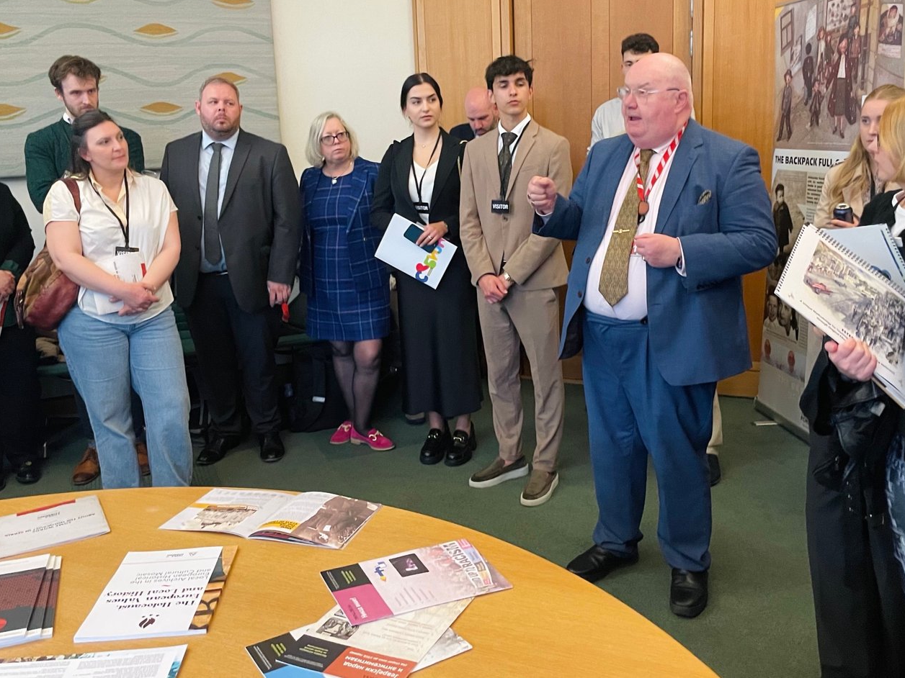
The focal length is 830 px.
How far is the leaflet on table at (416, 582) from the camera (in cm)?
140.9
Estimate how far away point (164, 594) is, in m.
1.386
